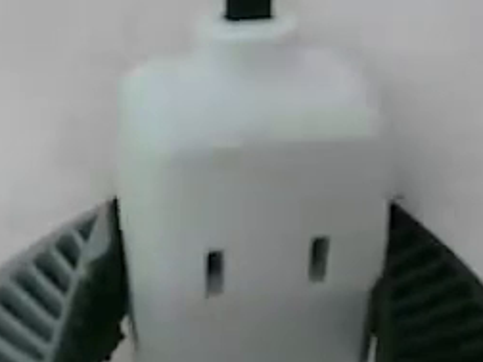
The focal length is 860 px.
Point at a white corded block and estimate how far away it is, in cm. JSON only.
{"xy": [252, 144], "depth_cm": 10.1}
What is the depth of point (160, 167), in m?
0.102
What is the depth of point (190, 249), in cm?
10.7
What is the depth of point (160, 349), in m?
0.113
